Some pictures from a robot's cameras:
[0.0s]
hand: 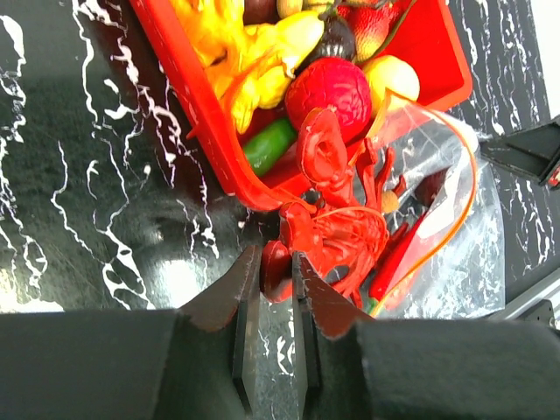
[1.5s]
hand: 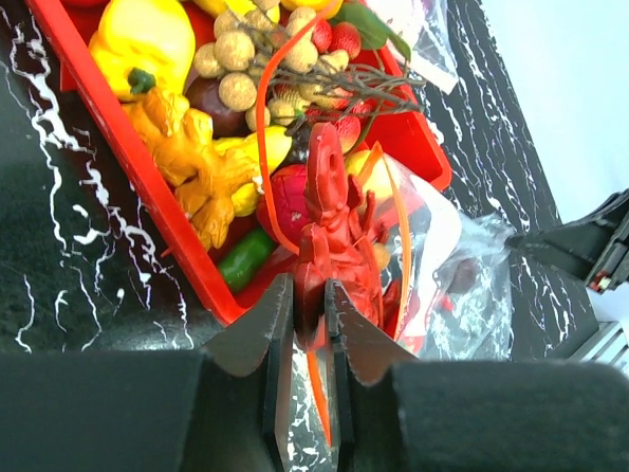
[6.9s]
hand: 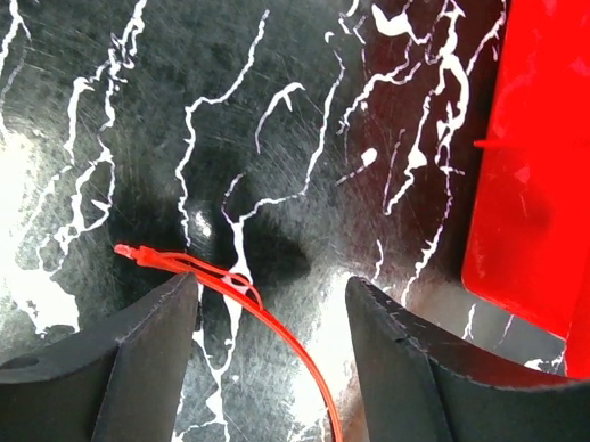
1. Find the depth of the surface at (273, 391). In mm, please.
168 mm
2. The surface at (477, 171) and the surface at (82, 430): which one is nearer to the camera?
the surface at (82, 430)
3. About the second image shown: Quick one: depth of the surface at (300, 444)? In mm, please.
358 mm
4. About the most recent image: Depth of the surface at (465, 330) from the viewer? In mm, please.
197 mm
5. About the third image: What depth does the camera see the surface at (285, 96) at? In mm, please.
153 mm
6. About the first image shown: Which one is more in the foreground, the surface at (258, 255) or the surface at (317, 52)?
the surface at (258, 255)
